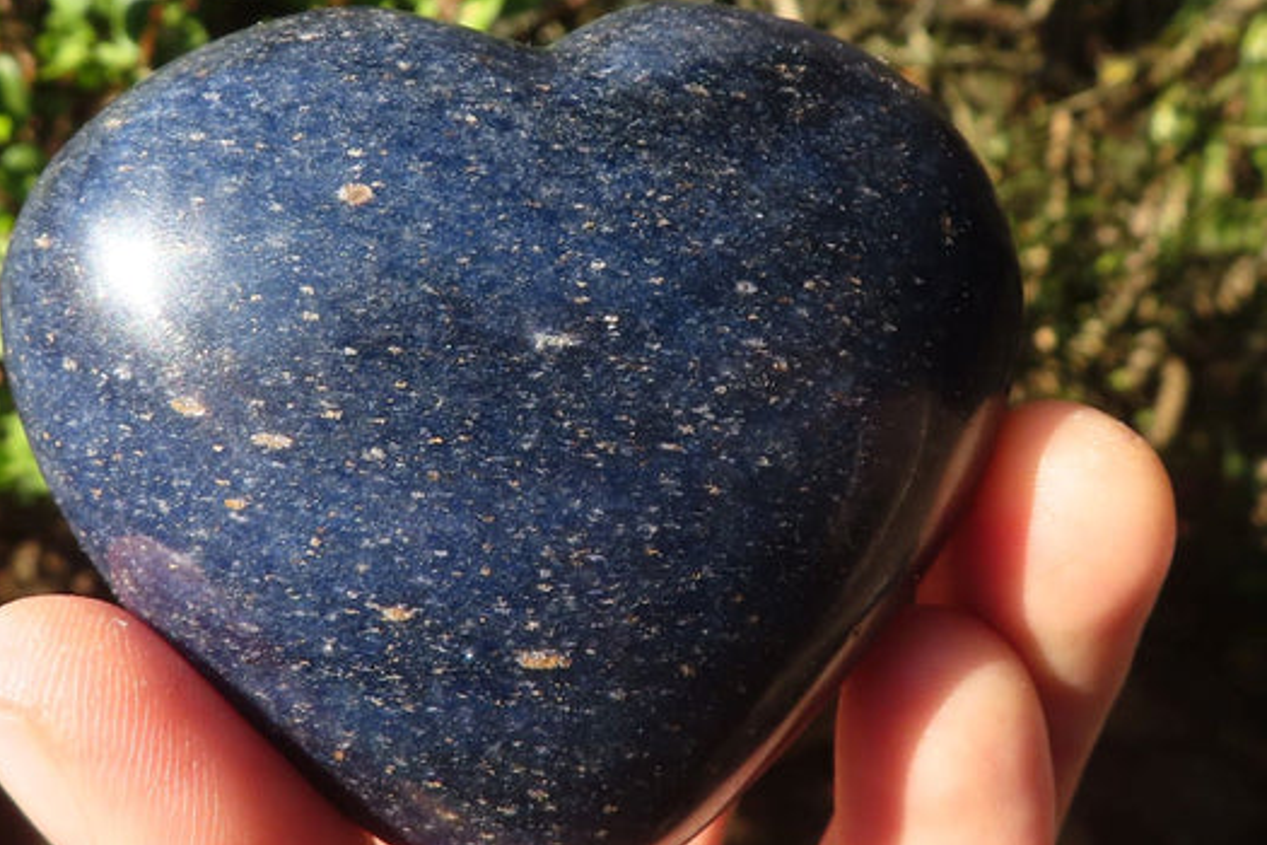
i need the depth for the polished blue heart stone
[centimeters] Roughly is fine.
14 cm

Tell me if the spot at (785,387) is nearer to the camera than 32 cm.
yes

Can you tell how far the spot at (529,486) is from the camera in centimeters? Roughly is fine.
14 cm

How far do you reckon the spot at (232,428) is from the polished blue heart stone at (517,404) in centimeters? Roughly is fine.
2 cm

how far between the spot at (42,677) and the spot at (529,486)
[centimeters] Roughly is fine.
4 cm

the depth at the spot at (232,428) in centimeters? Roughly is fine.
14 cm

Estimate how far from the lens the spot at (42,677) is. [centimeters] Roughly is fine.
14 cm

